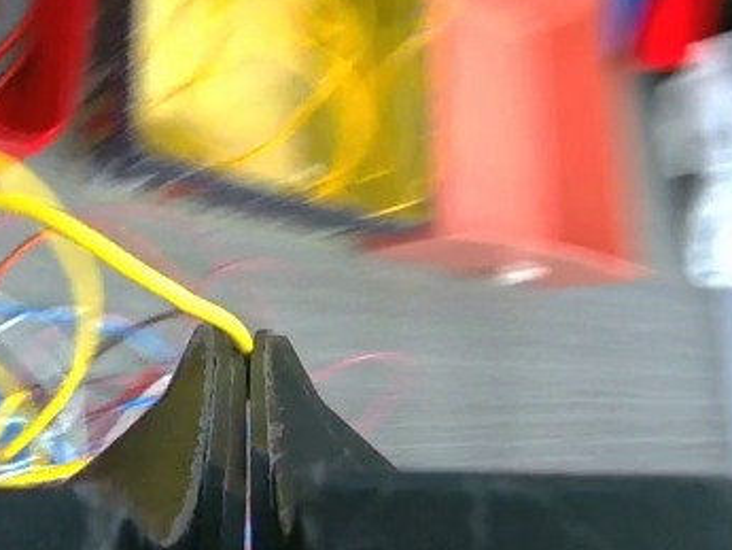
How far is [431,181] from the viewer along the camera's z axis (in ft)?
1.36

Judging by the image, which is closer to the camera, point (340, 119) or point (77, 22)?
point (77, 22)

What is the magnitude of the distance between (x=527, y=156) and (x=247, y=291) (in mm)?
269

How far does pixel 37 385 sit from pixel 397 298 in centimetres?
21.6

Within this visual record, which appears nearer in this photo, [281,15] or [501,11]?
[281,15]

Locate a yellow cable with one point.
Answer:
(30, 190)

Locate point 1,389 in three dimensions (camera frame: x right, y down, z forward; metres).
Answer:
(-0.135, 0.043, 0.295)

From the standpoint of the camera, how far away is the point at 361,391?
43.6 cm

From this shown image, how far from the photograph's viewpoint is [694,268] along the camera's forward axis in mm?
752

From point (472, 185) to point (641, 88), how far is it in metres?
0.28

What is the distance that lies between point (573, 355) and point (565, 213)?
0.10 m

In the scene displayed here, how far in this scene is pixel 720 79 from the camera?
703mm

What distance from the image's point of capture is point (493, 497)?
1.38 inches

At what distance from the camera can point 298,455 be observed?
0.282ft

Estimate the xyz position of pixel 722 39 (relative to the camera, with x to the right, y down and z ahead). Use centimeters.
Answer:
(29.0, -19.4, 71.3)

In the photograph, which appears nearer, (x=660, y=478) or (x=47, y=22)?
(x=660, y=478)

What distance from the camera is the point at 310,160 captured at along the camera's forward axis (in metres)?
0.43

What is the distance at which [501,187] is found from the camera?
21.84 inches
